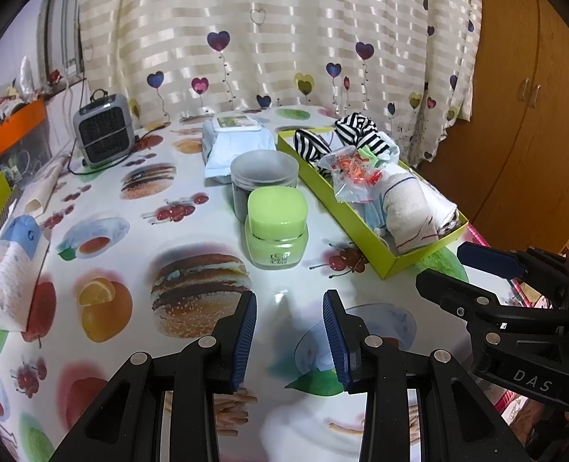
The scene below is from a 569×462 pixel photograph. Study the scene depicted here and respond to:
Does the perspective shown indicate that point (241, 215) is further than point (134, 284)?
Yes

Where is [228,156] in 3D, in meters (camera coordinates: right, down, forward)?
(-0.068, -0.091, 0.272)

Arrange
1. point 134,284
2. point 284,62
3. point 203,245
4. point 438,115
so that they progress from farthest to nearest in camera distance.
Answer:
1. point 438,115
2. point 284,62
3. point 203,245
4. point 134,284

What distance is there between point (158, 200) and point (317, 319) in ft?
0.798

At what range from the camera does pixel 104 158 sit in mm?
343

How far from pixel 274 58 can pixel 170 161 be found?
1.423 feet

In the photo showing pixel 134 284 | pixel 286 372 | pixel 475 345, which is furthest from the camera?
pixel 134 284

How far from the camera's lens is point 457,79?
0.559m

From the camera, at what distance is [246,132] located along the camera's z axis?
0.281 meters

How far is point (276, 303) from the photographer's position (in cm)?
18.8

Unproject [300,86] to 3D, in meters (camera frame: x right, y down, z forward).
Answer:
(0.048, -0.446, 0.624)

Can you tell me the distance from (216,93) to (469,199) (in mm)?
1038

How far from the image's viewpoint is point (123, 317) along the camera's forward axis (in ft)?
0.530

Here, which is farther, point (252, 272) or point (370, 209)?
point (370, 209)

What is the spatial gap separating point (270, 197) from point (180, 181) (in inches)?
7.40

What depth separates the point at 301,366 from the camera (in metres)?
0.150

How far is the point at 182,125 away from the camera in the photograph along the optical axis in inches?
19.14

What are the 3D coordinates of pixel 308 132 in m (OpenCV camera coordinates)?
(0.030, -0.125, 0.277)

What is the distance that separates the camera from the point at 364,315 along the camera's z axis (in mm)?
182

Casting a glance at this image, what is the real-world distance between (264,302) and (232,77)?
620 millimetres

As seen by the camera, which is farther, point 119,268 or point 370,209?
point 370,209

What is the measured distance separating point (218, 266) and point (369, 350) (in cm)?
16.9

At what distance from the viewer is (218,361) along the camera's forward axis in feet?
0.225
